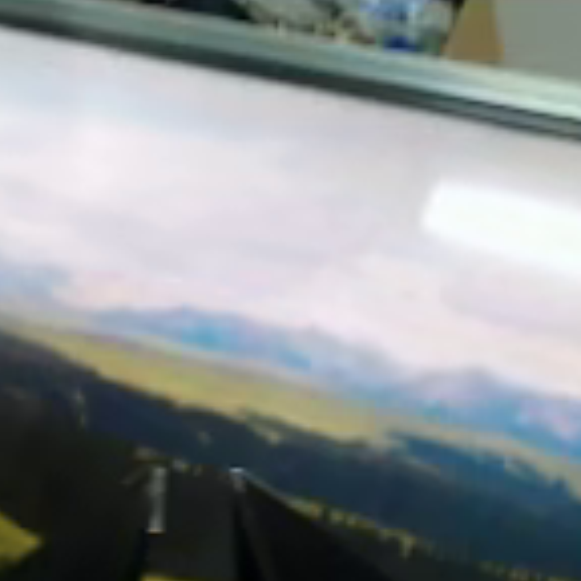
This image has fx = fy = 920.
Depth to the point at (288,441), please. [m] The camera is 0.706 m from the point at (288,441).
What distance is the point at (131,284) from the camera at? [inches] It's about 31.5 in away.
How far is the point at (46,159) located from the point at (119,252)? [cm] Straight line: 14.6 cm.
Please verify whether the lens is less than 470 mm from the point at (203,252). no
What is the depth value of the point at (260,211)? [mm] It's roughly 871 mm from the lens.
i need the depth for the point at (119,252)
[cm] Around 81.9 cm.
